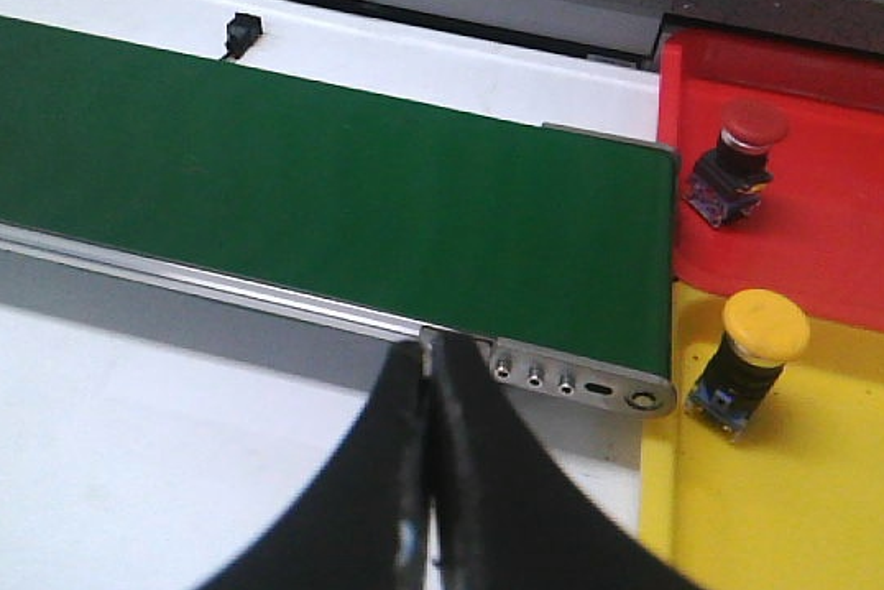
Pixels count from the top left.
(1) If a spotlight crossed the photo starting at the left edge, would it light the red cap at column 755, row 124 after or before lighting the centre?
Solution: After
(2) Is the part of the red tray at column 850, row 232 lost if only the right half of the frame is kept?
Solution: No
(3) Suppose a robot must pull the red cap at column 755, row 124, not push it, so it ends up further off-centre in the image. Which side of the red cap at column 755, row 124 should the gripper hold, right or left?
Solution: Right
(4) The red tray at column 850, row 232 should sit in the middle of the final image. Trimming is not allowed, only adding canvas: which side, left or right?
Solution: Right
